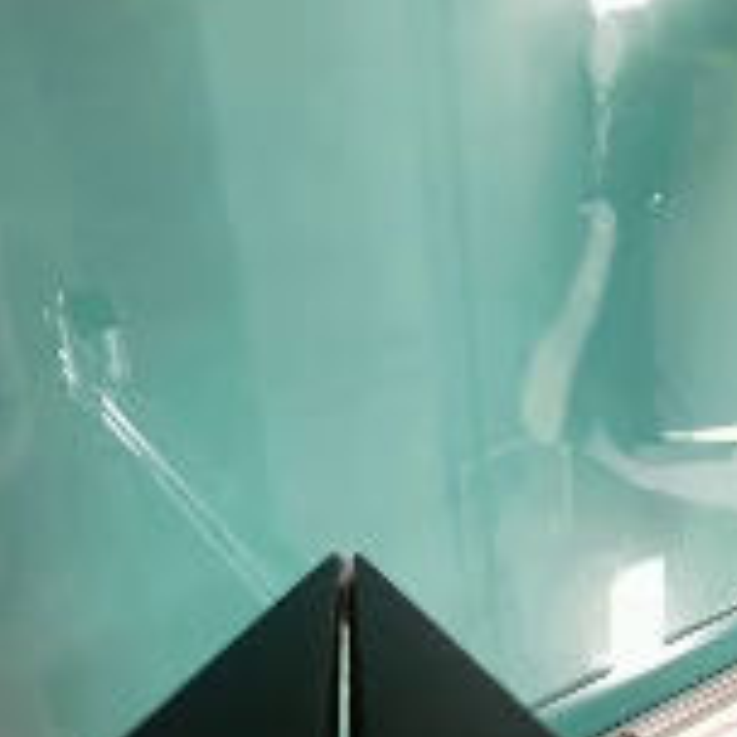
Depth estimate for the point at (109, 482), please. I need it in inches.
Roughly 13.0 in.
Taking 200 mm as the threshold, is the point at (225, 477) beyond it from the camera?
yes
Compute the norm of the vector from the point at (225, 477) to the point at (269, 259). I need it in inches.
I'd say 2.6 in.
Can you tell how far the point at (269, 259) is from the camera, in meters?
Around 0.329 m.
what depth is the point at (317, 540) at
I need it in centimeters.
Looks like 36.9 cm.
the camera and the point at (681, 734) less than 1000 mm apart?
yes
